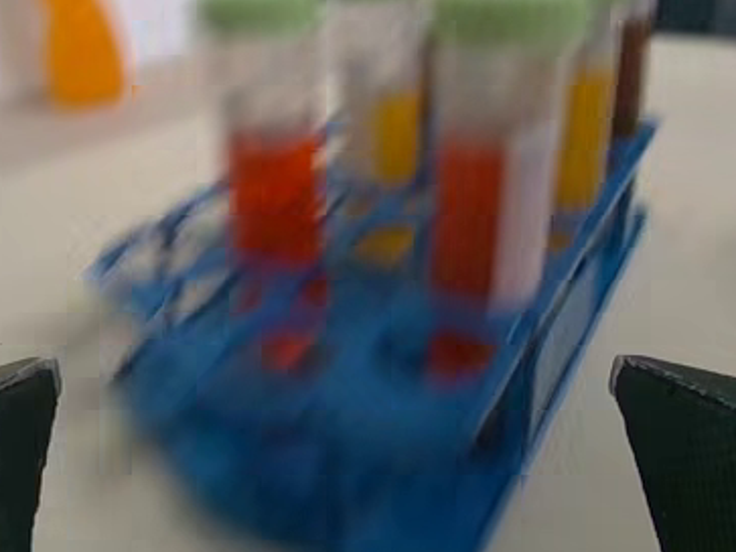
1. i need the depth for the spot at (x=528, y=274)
198 millimetres.
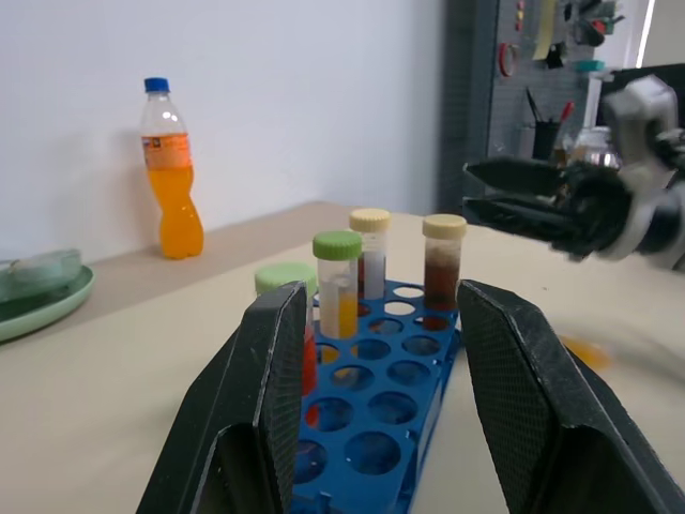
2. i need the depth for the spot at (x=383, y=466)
206 millimetres.
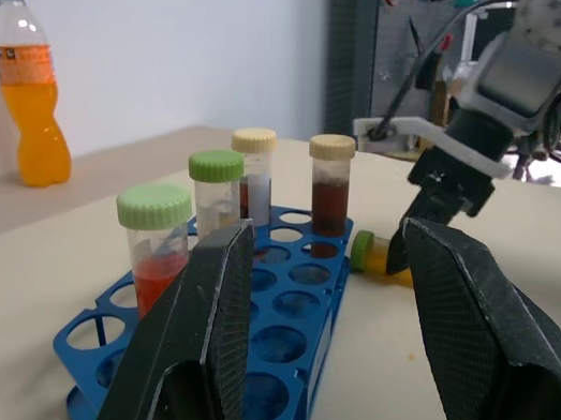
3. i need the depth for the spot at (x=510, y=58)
275 millimetres.
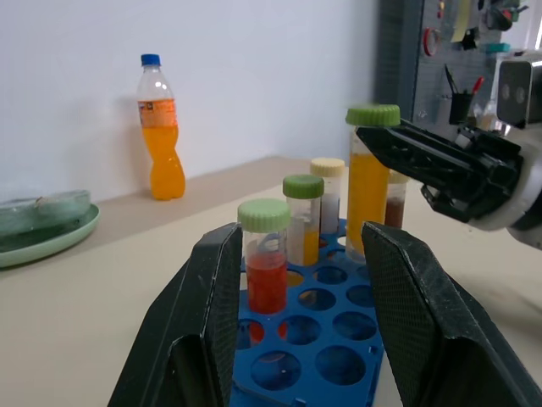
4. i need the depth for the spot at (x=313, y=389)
169 millimetres.
